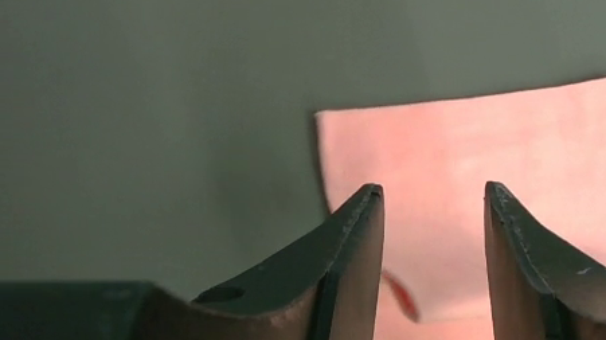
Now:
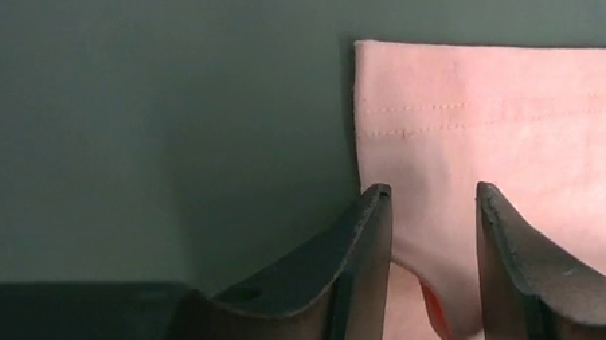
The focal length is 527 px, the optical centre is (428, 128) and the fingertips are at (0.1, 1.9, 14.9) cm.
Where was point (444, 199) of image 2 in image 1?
[403, 222]
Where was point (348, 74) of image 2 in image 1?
[313, 139]
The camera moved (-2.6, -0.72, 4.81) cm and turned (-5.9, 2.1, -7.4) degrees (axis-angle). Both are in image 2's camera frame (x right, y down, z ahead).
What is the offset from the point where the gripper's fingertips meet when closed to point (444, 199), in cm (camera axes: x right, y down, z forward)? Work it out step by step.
In image 1: (403, 222)
Lens distortion: small
Without the rotation = (403, 222) rotated by (5.9, -2.1, 7.4) degrees = (376, 162)
Parallax in x = 376 − 444 = -68 px
Pixels from centre = 376 − 428 = -52 px
Depth = (focal length × move right − pixels from centre × move ahead) ÷ parallax = (527 × (-2.6) − (-52) × 4.81) ÷ (-68) = (-1370.2 − (-250.12)) ÷ (-68) = -1120.08 ÷ (-68) = 16.5 cm
Right of the camera = (x − centre x) × depth ÷ focal length = (444 − 428) × 16.5 ÷ 527 = 0.5 cm
Down from the camera = (y − centre y) × depth ÷ focal length = (199 − 128) × 16.5 ÷ 527 = 2.2 cm
From the fingertips = (right, down, depth) − fingertips = (0.5, 2.2, 16.5) − (0.1, 1.9, 14.9) = (0.4, 0.3, 1.6) cm
If I closed now, would that point be between the fingertips? maybe
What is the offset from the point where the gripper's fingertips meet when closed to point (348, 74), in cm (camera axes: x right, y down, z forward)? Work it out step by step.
In image 1: (313, 139)
Lens distortion: small
Without the rotation = (313, 139) rotated by (5.9, -2.1, 7.4) degrees = (295, 68)
Parallax in x = 295 − 348 = -53 px
Pixels from centre = 295 − 428 = -133 px
Depth = (focal length × move right − pixels from centre × move ahead) ÷ parallax = (527 × (-2.6) − (-133) × 4.81) ÷ (-53) = (-1370.2 − (-639.73)) ÷ (-53) = -730.47 ÷ (-53) = 13.8 cm
Right of the camera = (x − centre x) × depth ÷ focal length = (348 − 428) × 13.8 ÷ 527 = -2.1 cm
Down from the camera = (y − centre y) × depth ÷ focal length = (74 − 128) × 13.8 ÷ 527 = -1.4 cm
From the fingertips = (right, down, depth) − fingertips = (-2.1, -1.4, 13.8) − (0.1, 1.9, 14.9) = (-2.2, -3.3, -1.1) cm
If I closed now, would that point be between the fingertips? no
